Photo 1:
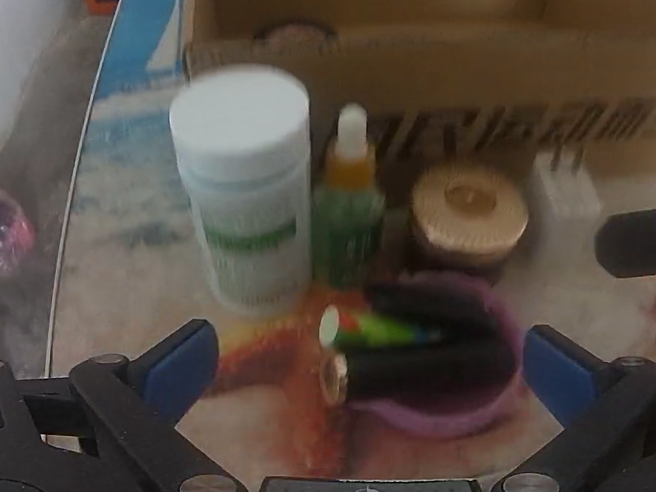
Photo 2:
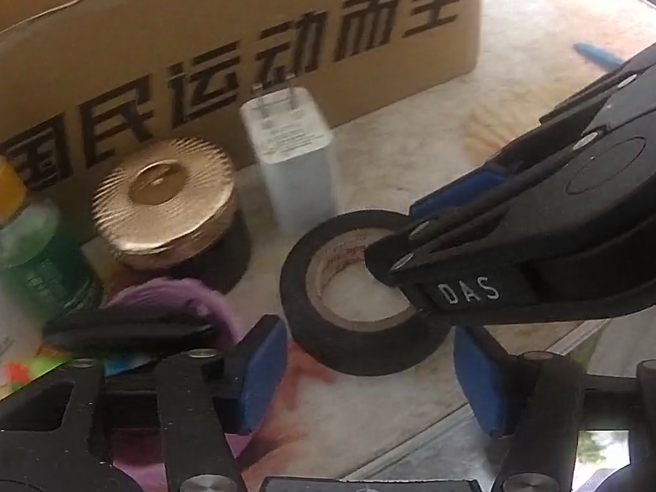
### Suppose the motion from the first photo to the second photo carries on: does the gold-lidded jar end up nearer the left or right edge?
left

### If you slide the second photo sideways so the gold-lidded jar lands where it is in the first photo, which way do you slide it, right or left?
right

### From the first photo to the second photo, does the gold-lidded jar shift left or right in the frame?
left

